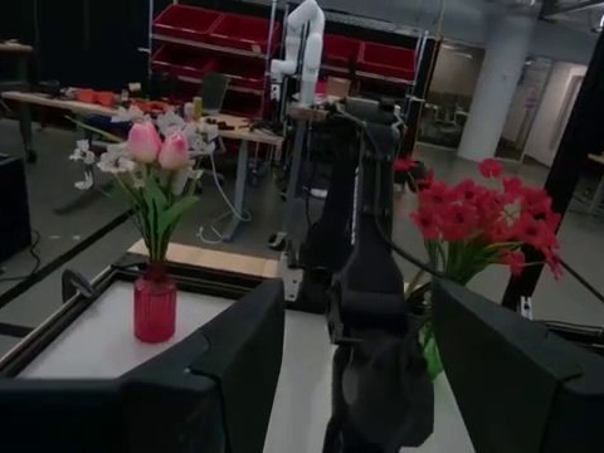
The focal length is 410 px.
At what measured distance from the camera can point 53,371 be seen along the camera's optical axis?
54.7 centimetres

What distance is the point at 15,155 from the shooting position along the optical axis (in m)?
2.334

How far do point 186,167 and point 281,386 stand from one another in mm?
325

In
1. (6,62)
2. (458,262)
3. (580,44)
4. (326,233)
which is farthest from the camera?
(580,44)

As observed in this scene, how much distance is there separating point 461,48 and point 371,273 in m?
5.269

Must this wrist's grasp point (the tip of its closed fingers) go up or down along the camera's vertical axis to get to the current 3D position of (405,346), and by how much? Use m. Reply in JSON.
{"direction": "down", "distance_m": 0.074}

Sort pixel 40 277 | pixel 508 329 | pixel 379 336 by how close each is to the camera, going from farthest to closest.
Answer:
pixel 40 277
pixel 379 336
pixel 508 329

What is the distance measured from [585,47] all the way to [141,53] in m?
4.996

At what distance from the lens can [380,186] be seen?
43.6 centimetres

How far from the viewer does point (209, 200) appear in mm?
3661

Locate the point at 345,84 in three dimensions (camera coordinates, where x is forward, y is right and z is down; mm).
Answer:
(3273, 354, -1140)

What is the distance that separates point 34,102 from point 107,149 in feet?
9.541

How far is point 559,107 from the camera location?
4876 millimetres

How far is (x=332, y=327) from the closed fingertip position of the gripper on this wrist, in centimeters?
29.6

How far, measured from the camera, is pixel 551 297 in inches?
111.23

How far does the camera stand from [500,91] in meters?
4.905

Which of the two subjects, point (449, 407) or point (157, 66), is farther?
point (157, 66)

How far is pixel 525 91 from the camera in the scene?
495.5 cm

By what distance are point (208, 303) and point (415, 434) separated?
1.670 ft

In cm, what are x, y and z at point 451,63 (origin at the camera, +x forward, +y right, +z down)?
(488.4, 182.9, -199.7)

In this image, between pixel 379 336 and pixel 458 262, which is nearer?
pixel 379 336

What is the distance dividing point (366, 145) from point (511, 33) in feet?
17.530

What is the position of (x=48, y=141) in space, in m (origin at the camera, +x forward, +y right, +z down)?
(4.565, -2.745, -0.922)

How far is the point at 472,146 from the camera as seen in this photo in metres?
5.177

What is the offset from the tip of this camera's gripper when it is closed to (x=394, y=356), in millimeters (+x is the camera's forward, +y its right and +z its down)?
(200, 55, 80)

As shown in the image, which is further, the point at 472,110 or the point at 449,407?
the point at 472,110

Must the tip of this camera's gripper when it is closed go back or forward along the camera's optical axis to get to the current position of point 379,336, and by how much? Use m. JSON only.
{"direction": "forward", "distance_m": 0.242}
